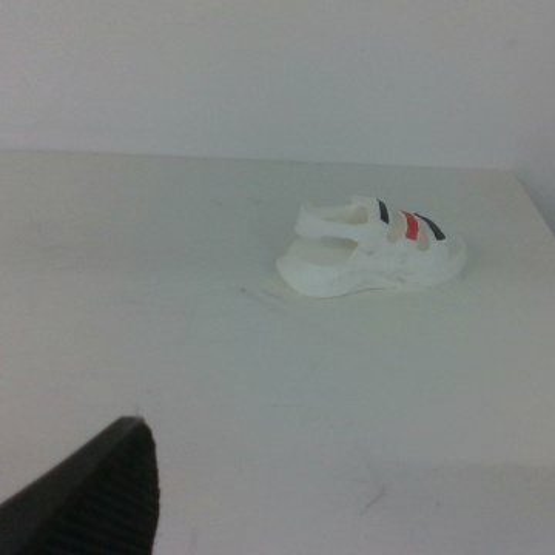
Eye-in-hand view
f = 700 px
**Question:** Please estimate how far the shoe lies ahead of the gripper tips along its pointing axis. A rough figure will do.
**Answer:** 33 cm

